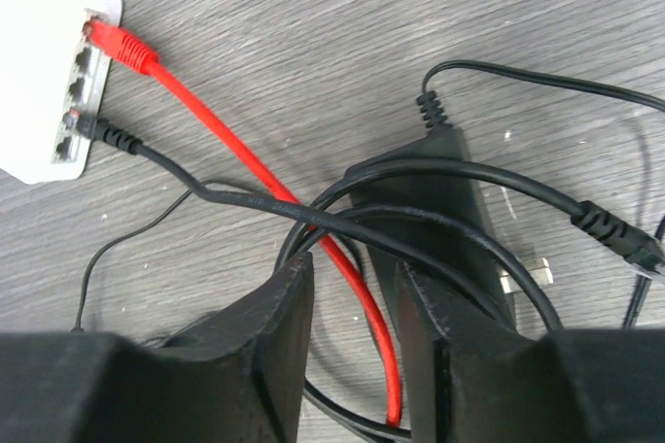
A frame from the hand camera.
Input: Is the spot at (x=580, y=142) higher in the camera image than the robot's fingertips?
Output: yes
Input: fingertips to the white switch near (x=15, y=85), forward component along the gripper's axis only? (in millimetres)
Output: 90
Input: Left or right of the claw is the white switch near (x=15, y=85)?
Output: left
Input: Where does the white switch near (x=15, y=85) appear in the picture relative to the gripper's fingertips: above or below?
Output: above
